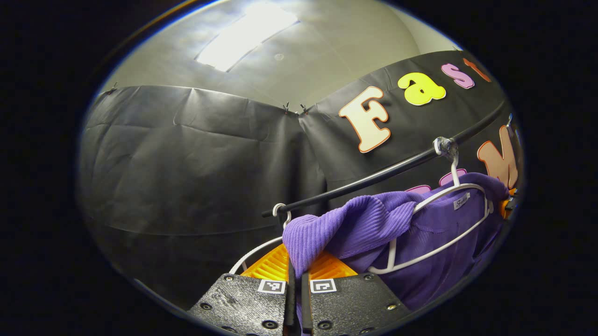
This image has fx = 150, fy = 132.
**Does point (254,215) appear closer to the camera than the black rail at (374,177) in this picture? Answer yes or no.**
no

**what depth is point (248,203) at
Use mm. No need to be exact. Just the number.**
424

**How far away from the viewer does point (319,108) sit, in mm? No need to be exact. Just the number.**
858

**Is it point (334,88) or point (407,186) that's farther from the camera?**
point (334,88)

